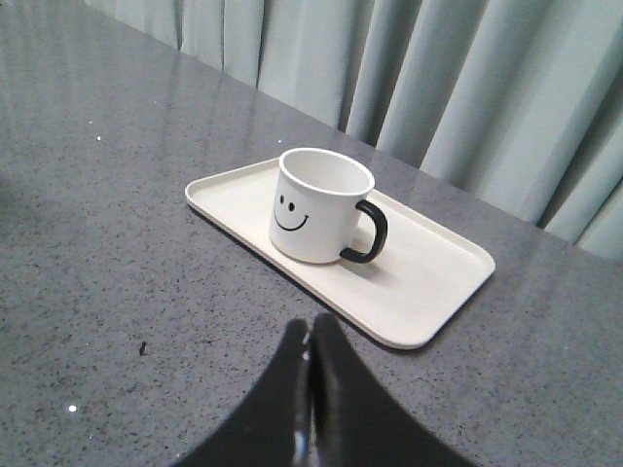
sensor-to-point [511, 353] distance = 429 mm
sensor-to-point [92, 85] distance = 749 mm
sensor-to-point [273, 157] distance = 669 mm
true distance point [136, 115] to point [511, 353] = 567 mm
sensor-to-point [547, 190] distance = 645 mm
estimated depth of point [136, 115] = 689 mm
